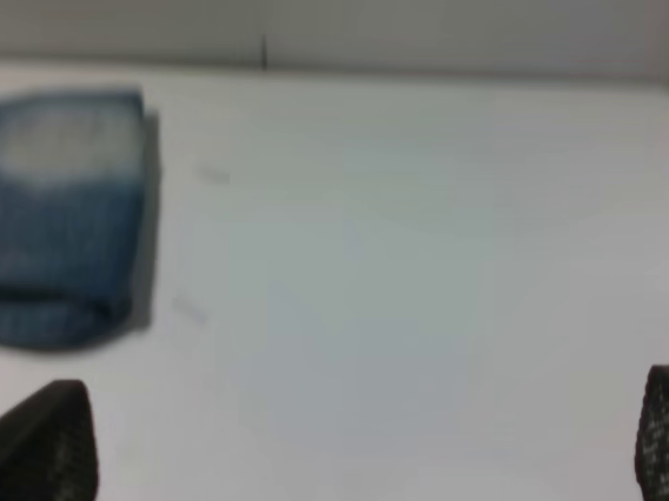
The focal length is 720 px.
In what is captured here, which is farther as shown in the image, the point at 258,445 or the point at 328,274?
the point at 328,274

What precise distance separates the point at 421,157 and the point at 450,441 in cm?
27.4

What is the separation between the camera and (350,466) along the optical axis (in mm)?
403

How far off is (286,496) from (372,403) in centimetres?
7.6

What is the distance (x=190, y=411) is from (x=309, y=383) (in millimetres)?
72

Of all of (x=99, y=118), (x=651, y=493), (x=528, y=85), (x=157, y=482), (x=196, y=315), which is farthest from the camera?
(x=528, y=85)

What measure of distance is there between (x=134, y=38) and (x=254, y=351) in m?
0.373

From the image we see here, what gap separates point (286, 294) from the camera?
495 millimetres

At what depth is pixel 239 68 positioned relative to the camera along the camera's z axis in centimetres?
70.3

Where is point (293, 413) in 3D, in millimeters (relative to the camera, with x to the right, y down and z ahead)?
(-24, 96, 426)

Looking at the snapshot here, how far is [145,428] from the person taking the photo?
1.374ft

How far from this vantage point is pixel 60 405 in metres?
0.114

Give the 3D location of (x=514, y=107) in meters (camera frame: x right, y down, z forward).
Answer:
(0.167, -0.134, 0.668)

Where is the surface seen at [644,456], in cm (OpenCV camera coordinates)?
(5.3, 3.5, 12.4)

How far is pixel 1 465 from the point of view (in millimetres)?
97

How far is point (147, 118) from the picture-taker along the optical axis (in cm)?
64.2

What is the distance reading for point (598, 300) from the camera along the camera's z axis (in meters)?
0.496

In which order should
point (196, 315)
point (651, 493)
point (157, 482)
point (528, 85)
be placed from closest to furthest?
point (651, 493) → point (157, 482) → point (196, 315) → point (528, 85)

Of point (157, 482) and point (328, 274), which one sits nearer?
point (157, 482)

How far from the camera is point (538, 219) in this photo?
556 mm

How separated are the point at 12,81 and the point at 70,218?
0.836ft

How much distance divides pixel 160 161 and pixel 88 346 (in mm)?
192

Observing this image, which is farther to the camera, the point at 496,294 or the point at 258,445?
the point at 496,294
